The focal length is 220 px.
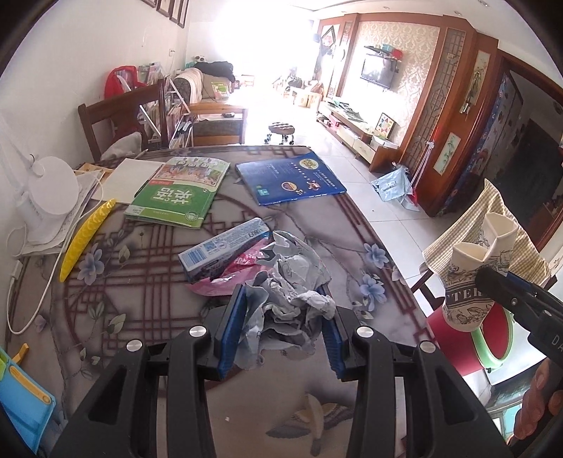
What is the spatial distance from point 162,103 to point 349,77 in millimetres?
3564

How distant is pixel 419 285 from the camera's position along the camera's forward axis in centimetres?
73.4

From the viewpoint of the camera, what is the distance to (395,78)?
2.124 metres

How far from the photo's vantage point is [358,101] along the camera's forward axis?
300.2 centimetres

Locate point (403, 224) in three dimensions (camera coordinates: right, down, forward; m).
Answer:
(1.163, -0.050, 1.836)

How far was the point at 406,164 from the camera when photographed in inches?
88.59

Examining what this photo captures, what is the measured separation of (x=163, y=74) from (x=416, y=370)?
6.455 ft

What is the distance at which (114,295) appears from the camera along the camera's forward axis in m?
0.266

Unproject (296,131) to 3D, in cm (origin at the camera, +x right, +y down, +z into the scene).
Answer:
(22.1, -148.6, 306.0)

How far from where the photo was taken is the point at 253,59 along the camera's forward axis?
12.711 ft

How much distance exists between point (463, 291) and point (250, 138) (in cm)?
279.1

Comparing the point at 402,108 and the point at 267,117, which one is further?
the point at 267,117

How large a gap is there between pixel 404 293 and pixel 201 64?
3.640 m

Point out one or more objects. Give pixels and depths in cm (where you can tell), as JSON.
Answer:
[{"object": "yellow curved strip", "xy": [87, 236]}, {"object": "wooden chair", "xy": [118, 116], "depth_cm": 62.9}, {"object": "white lamp", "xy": [45, 197]}, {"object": "pink wrapper", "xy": [224, 278], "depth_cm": 29.8}, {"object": "green book", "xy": [175, 197], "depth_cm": 43.1}, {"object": "crumpled grey paper wad", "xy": [288, 293], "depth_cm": 9.5}]

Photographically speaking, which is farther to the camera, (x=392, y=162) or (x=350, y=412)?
(x=392, y=162)

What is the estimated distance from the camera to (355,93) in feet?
9.861

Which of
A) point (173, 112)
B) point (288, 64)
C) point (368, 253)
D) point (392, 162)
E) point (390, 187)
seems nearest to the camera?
point (368, 253)

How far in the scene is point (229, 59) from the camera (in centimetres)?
275.6
